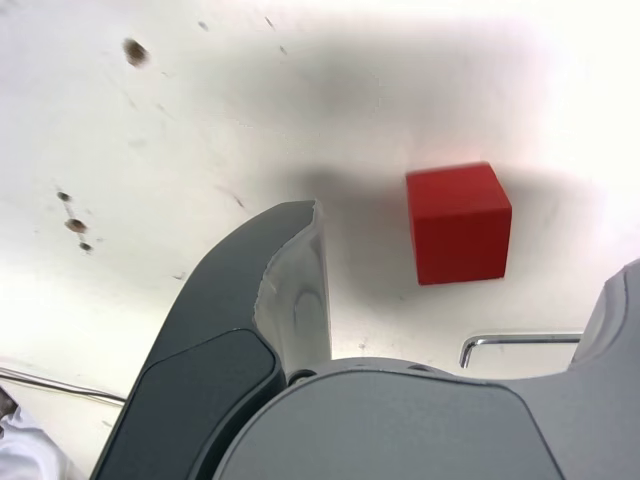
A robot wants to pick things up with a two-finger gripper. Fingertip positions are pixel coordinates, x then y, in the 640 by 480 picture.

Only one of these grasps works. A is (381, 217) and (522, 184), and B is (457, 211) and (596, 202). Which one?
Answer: A

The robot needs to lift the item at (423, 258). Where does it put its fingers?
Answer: [[385, 219], [515, 203]]

